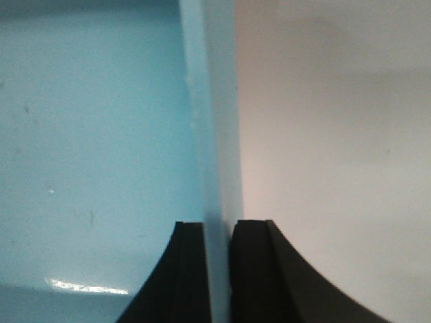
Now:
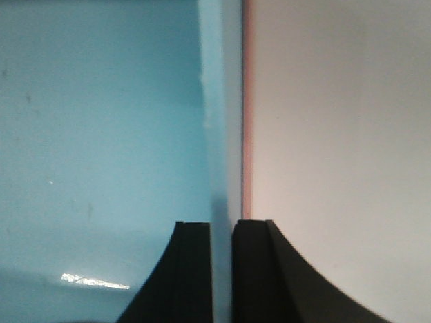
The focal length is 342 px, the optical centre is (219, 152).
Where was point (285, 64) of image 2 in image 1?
[252, 65]
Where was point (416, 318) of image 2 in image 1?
[378, 271]
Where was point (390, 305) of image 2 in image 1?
[355, 260]
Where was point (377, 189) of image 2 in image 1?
[333, 161]
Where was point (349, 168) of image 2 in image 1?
[309, 146]
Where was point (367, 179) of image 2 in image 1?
[325, 153]
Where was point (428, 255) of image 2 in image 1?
[381, 215]
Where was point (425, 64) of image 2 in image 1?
[359, 58]
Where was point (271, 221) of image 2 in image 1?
on the gripper
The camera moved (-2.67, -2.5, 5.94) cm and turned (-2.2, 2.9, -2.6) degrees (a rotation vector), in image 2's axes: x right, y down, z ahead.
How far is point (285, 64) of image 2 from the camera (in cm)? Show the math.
In image 1: (252, 65)
Lens distortion: small
Without the rotation = (252, 65) rotated by (2.2, -2.9, 2.6) degrees = (239, 52)
Disparity in x = 239 − 285 = -46 px
Pixels from centre = 239 − 219 = 20 px
Depth = (focal length × move right − pixels from centre × move ahead) ÷ disparity = (342 × (-2.67) − 20 × 5.94) ÷ (-46) = (-913.14 − 118.8) ÷ (-46) = -1031.94 ÷ (-46) = 22.4 cm
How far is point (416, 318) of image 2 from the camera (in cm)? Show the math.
In image 1: (378, 271)
Lens distortion: small
Without the rotation = (378, 271) rotated by (2.2, -2.9, 2.6) degrees = (351, 261)
Disparity in x = 351 − 416 = -65 px
Pixels from centre = 351 − 219 = 132 px
Depth = (focal length × move right − pixels from centre × move ahead) ÷ disparity = (342 × (-2.67) − 132 × 5.94) ÷ (-65) = (-913.14 − 784.08) ÷ (-65) = -1697.22 ÷ (-65) = 26.1 cm
